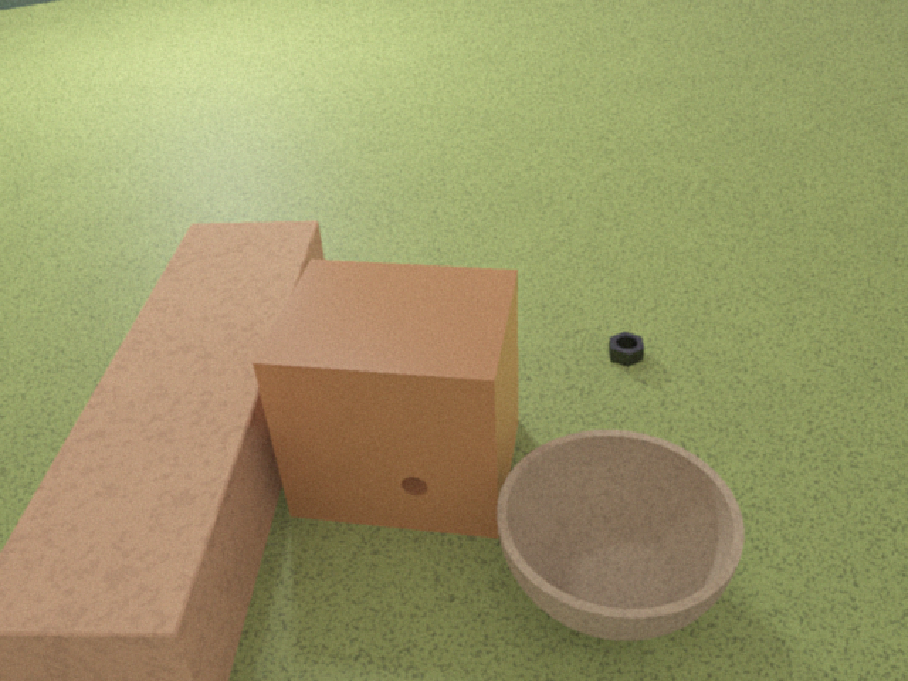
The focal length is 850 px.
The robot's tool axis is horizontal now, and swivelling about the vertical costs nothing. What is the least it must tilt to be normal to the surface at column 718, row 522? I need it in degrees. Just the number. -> 15
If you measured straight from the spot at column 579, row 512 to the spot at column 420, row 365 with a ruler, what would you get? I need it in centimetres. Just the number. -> 9.2
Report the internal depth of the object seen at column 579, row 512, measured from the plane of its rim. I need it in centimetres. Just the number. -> 3.3
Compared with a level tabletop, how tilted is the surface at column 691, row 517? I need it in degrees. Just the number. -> 60
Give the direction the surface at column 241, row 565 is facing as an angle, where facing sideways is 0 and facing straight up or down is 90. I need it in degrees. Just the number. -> 0
